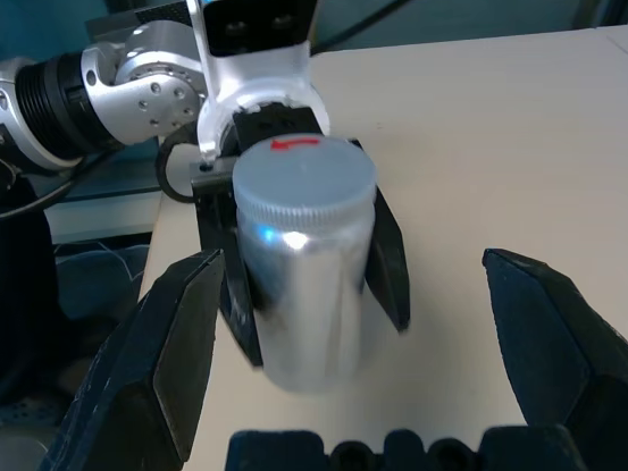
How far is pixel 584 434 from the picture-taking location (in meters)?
0.079

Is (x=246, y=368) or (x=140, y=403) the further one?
(x=246, y=368)

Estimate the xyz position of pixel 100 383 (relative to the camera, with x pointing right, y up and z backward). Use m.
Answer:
(-0.036, -0.025, -0.075)

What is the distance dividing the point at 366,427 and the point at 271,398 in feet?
0.204

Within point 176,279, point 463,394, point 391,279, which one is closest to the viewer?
point 176,279

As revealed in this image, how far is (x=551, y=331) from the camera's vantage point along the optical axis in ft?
0.299

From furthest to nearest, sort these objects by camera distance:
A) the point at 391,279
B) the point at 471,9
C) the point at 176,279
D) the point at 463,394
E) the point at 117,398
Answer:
1. the point at 471,9
2. the point at 463,394
3. the point at 391,279
4. the point at 176,279
5. the point at 117,398

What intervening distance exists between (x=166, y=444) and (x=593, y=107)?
1.991 ft

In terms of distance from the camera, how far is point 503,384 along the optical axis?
0.921ft

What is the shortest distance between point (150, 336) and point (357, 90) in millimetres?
563

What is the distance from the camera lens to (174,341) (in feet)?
0.286

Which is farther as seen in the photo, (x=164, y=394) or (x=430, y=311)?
(x=430, y=311)

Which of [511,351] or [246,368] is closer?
[511,351]

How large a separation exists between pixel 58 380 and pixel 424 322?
0.966 m

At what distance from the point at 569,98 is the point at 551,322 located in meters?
0.562

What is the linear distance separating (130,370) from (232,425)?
21.9 centimetres

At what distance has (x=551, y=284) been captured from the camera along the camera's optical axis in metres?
0.097

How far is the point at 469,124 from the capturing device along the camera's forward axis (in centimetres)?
51.7

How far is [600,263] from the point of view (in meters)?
0.349

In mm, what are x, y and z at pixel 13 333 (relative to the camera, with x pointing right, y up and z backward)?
(-583, -189, -863)

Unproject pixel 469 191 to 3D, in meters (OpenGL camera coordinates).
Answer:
(0.149, 0.042, -0.426)

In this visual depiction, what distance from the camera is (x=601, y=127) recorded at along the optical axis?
1.623 ft

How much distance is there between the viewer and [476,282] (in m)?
0.344
